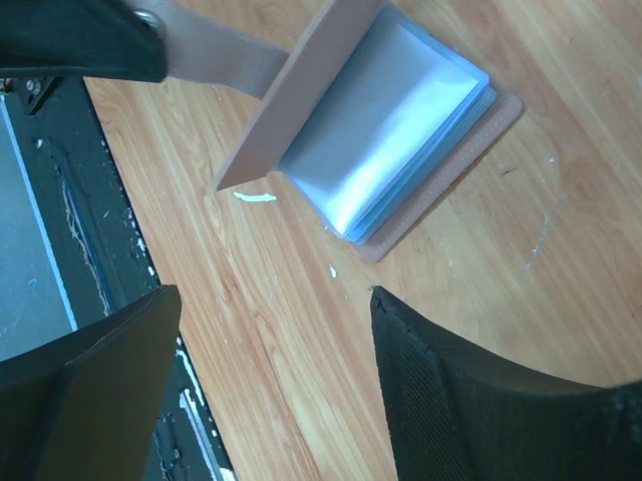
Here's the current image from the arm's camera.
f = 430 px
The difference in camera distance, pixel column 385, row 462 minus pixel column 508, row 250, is 34 millimetres.
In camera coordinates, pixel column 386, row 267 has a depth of 232 millimetres.
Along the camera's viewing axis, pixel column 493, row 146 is 204 millimetres out.
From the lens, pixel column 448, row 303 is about 217 millimetres away.
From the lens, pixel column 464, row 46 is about 208 millimetres away.
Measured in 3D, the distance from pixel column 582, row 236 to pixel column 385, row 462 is 151 millimetres.
